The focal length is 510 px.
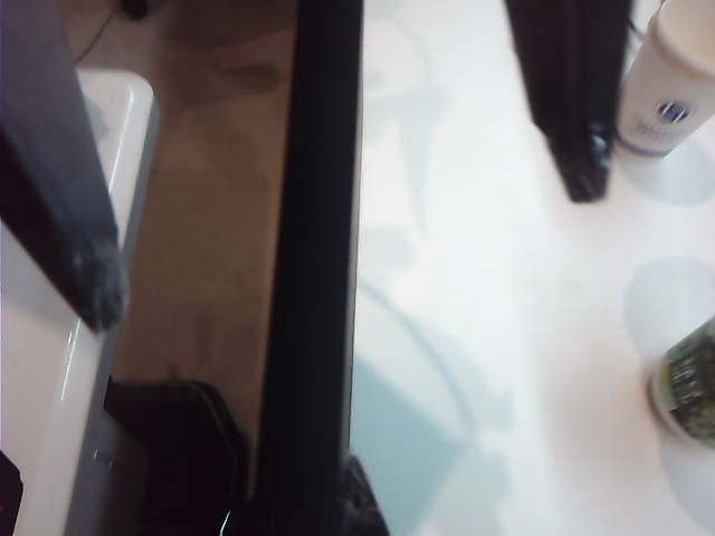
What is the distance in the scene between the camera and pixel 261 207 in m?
1.22

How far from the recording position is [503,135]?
39.2cm

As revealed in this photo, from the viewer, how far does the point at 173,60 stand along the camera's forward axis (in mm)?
1412

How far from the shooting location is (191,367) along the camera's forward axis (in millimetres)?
1037

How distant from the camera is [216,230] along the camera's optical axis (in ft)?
3.87

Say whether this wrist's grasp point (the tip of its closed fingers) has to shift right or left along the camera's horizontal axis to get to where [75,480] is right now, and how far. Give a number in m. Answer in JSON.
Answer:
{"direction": "left", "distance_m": 0.143}

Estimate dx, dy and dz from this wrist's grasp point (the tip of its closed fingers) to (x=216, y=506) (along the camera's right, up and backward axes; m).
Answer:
(-0.229, -0.350, -0.726)

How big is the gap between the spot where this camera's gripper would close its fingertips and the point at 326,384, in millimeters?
39

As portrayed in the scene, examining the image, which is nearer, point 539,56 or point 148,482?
point 539,56

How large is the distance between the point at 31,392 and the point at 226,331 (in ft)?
2.63

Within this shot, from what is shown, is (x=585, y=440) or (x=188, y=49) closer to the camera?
(x=585, y=440)

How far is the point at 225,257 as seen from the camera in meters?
1.15

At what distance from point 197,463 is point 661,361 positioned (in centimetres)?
76.0

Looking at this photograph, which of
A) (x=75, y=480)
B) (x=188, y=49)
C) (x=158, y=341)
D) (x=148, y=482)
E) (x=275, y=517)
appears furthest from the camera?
(x=188, y=49)

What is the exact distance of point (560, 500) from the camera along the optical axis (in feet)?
0.91

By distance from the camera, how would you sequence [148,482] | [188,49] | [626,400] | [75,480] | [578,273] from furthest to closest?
[188,49] → [148,482] → [578,273] → [626,400] → [75,480]

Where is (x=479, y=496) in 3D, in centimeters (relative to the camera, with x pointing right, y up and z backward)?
(6.3, -12.5, -27.6)

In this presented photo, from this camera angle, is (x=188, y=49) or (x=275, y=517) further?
(x=188, y=49)

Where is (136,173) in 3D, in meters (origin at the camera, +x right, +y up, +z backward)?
(-0.162, 0.066, -0.364)

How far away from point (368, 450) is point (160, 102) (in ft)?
4.27

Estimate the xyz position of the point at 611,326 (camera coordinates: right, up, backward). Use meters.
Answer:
(0.158, -0.039, -0.326)

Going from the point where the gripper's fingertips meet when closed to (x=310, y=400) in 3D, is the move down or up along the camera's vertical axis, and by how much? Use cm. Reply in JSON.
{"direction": "up", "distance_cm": 2.0}

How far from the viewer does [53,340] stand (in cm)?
29.9

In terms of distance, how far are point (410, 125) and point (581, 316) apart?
186 millimetres

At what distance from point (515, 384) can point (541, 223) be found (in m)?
0.12

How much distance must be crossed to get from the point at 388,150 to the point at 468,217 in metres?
0.08

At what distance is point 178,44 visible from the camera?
1.44 m
